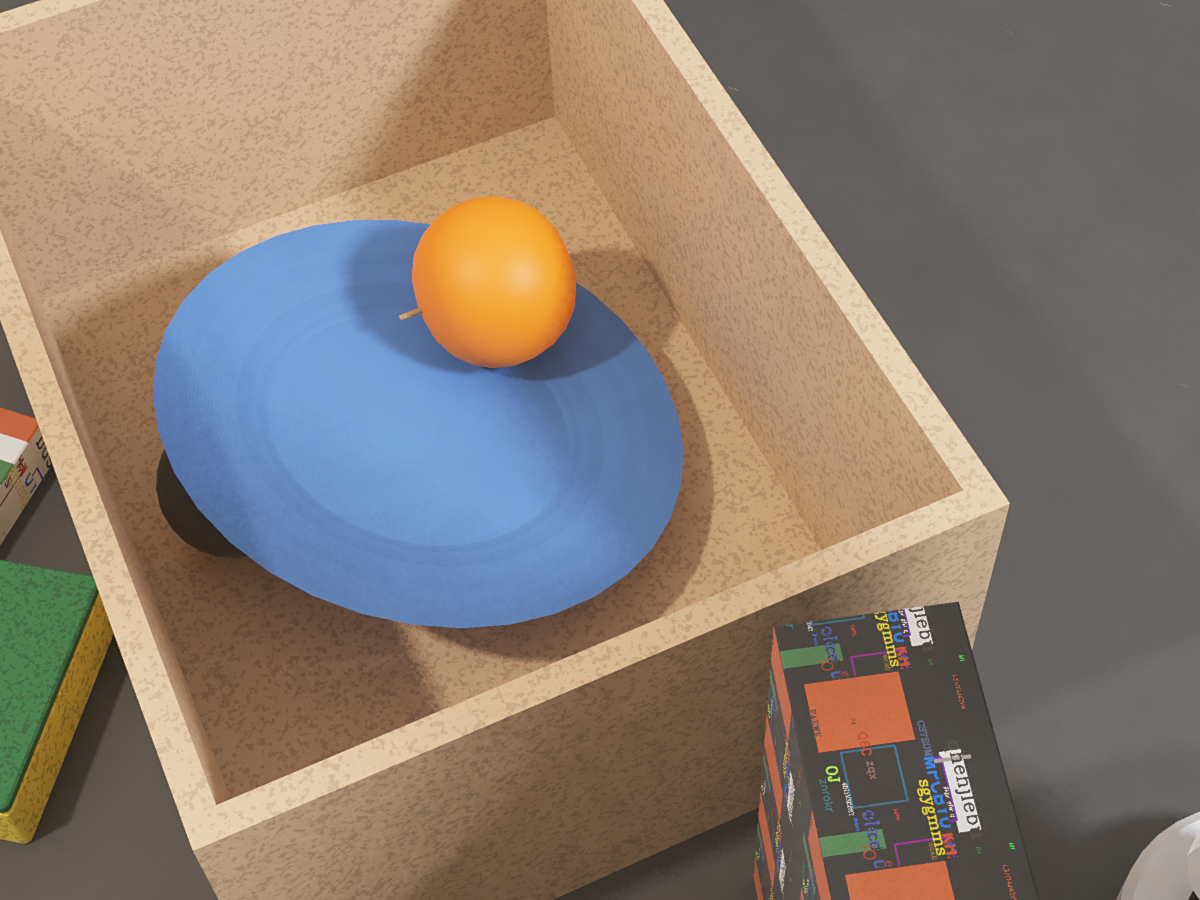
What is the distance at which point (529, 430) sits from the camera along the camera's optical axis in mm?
881

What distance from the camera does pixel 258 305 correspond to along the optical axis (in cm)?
87.8

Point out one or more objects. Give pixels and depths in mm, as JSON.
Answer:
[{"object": "plate", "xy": [410, 437], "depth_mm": 860}]

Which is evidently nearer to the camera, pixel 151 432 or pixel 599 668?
pixel 599 668

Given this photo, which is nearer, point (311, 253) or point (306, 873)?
point (306, 873)

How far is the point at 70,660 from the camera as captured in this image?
82.2 cm

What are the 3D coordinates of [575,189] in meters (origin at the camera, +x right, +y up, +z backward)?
(-0.012, 0.132, -0.998)

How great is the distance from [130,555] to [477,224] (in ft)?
0.671

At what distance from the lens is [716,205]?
83.2cm

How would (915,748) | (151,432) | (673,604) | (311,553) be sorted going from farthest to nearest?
(151,432), (673,604), (311,553), (915,748)

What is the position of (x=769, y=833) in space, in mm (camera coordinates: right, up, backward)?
(61, -139, -714)

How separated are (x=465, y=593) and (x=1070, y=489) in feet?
0.935

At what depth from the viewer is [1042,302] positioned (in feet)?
3.123

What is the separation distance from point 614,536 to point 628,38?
217 millimetres

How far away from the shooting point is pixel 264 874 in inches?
26.07

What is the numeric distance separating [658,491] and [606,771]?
0.177m

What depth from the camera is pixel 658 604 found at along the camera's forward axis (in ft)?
2.830

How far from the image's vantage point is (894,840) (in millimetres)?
580
